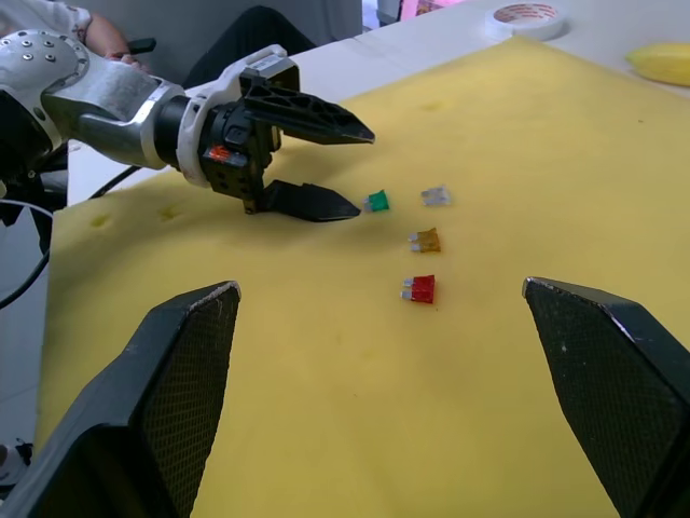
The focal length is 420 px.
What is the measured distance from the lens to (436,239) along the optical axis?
26.8 centimetres

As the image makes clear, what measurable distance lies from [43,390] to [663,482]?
0.900 ft

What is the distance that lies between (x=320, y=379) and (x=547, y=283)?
0.460 feet

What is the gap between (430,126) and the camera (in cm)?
36.6

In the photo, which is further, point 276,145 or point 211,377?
point 276,145

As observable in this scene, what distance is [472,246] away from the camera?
0.261 meters

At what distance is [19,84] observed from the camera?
25.3 cm

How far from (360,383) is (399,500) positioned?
0.179ft

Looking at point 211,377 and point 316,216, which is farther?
point 316,216

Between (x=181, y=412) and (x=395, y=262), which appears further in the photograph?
(x=395, y=262)

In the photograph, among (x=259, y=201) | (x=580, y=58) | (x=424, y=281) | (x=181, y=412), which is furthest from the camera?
(x=580, y=58)

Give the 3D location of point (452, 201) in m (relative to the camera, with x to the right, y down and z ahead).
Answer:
(0.073, -0.038, 0.292)

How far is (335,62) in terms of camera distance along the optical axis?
0.519m

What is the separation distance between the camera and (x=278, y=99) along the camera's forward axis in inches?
9.53

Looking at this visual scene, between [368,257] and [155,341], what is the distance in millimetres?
205

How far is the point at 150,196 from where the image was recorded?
1.135 ft

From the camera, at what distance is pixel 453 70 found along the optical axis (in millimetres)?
446

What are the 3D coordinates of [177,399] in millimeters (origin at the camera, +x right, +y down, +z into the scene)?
(-27, 23, 66)

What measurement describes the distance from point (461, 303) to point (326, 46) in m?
0.458

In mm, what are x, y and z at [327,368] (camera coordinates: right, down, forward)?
(-10, 57, 214)

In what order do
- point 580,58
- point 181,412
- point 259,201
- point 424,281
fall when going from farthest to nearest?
1. point 580,58
2. point 259,201
3. point 424,281
4. point 181,412

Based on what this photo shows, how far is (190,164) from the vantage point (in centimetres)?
27.1

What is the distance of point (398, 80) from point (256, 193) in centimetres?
24.0
